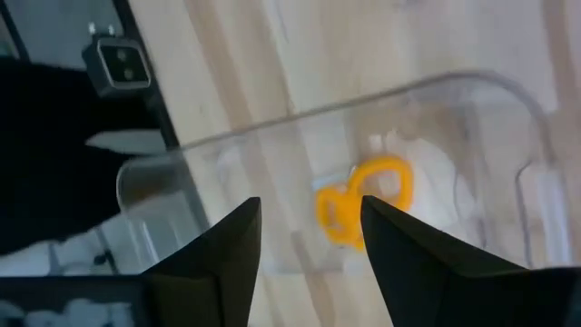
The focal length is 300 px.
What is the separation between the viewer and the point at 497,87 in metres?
0.199

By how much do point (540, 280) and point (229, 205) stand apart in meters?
0.295

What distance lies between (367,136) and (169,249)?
0.920 ft

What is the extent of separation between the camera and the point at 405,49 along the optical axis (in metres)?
0.215

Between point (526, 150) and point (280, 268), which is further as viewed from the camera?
point (280, 268)

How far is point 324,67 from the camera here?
0.240 meters

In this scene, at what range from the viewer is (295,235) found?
29.3 centimetres

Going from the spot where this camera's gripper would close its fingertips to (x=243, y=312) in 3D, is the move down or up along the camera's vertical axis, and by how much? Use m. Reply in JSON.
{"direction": "down", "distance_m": 0.022}

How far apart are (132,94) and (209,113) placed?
0.077 meters

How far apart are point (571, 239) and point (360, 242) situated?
14.5cm

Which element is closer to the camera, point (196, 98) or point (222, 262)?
point (222, 262)

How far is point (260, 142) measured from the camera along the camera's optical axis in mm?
281

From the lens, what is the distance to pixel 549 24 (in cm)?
18.1

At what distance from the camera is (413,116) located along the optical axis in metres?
0.224

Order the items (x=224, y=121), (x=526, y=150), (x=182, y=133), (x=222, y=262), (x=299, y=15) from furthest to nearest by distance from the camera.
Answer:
(x=182, y=133)
(x=224, y=121)
(x=299, y=15)
(x=526, y=150)
(x=222, y=262)

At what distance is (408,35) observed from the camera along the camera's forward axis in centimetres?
21.2

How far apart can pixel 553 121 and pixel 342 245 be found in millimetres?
182

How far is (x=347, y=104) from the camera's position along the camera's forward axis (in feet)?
0.790

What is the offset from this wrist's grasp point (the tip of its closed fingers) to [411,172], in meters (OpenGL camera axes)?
(0.087, 0.011, -0.126)

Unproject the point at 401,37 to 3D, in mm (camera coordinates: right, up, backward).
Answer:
(82, 91, -214)

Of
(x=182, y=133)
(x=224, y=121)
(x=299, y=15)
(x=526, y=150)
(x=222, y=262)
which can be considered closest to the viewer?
(x=222, y=262)

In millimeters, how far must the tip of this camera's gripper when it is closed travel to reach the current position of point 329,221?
163

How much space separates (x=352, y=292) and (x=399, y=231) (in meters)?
0.236

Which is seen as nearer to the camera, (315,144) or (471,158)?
(471,158)

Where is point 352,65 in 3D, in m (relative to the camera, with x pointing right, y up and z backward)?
(0.050, 0.076, -0.232)

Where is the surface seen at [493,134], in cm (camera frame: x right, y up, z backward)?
(14.4, 2.0, -20.7)

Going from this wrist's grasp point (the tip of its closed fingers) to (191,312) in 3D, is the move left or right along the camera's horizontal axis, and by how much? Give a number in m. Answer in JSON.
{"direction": "left", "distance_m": 0.026}
